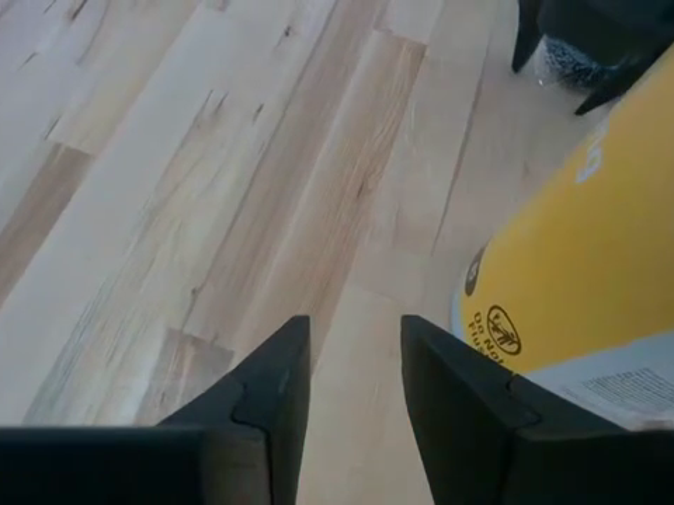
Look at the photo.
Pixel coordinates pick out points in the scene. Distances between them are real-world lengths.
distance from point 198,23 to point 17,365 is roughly 0.263 meters
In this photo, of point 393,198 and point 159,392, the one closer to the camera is point 159,392.
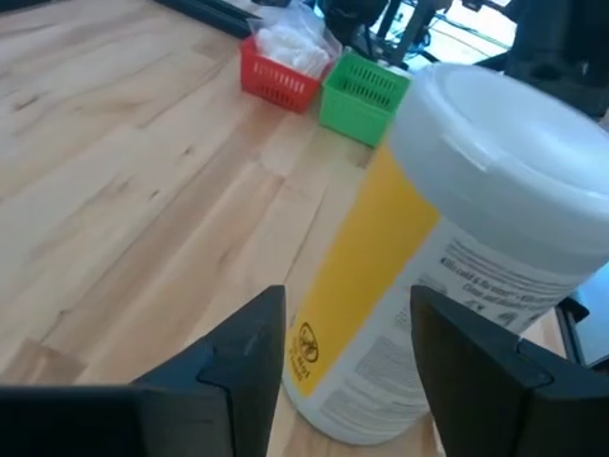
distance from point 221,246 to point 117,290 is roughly 0.090 meters
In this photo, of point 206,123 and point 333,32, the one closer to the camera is point 206,123.
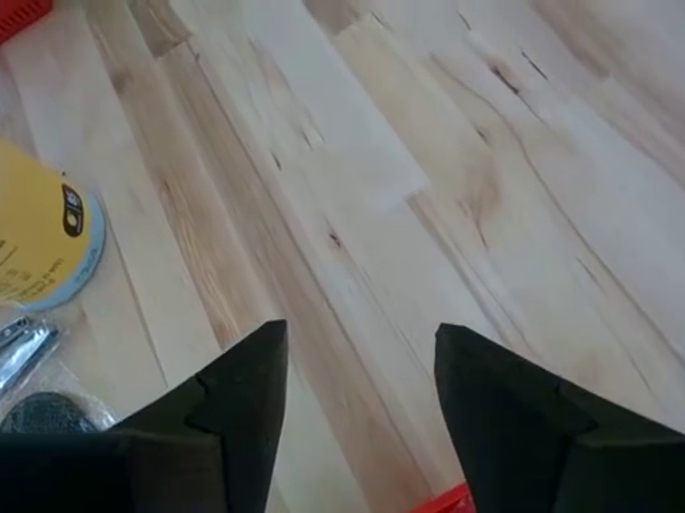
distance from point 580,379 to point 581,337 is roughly 0.023 meters
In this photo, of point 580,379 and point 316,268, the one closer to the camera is point 580,379.
